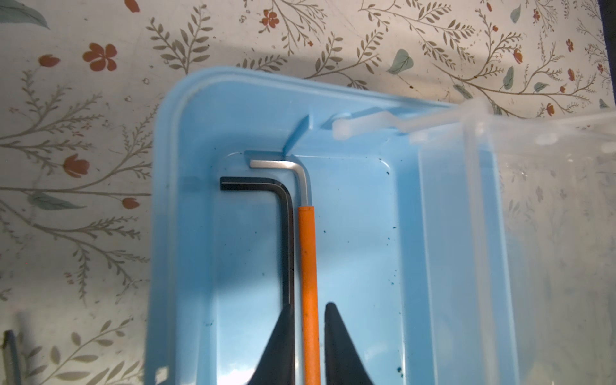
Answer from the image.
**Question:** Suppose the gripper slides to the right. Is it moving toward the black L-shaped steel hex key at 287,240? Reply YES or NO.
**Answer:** NO

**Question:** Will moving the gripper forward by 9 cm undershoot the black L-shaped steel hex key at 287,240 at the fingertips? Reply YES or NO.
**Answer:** NO

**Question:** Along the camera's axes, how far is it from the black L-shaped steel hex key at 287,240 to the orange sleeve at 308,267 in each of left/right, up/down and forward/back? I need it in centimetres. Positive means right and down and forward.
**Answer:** (1.4, 1.5, -0.5)

